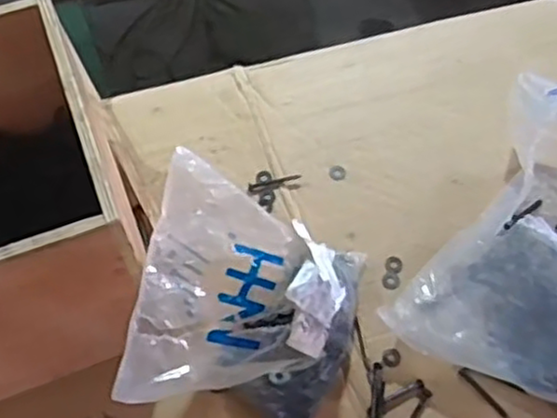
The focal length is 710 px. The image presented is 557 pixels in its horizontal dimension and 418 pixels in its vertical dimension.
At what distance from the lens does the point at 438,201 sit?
796mm

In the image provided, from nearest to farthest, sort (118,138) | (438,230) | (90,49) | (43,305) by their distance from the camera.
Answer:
(43,305) < (438,230) < (118,138) < (90,49)

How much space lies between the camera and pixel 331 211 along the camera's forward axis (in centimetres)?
79.7

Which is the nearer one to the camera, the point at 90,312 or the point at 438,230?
the point at 90,312

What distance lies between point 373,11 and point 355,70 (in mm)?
1360

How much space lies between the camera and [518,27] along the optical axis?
929 mm

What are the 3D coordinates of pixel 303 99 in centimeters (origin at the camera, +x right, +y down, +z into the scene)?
(3.3, -13.8, 88.9)

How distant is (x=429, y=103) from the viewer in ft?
2.869

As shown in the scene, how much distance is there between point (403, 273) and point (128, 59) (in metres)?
1.467

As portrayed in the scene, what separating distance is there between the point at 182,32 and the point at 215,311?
1524 millimetres

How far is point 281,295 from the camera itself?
63.4cm

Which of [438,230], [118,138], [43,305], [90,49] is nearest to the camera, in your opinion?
[43,305]

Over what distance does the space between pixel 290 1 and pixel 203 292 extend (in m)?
1.650

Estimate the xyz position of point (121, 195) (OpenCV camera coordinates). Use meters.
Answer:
(-0.175, -0.015, 0.801)

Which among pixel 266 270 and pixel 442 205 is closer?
pixel 266 270

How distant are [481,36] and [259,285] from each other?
0.506 metres

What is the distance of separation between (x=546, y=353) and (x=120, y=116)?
1.828 feet

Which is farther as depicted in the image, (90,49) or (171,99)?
(90,49)

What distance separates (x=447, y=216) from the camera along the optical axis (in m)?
0.779

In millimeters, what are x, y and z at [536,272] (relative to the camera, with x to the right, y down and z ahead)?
(243, 60, 653)

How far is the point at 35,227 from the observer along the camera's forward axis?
0.774 meters

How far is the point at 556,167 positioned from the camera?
0.807 metres

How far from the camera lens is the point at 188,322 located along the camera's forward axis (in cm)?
60.6
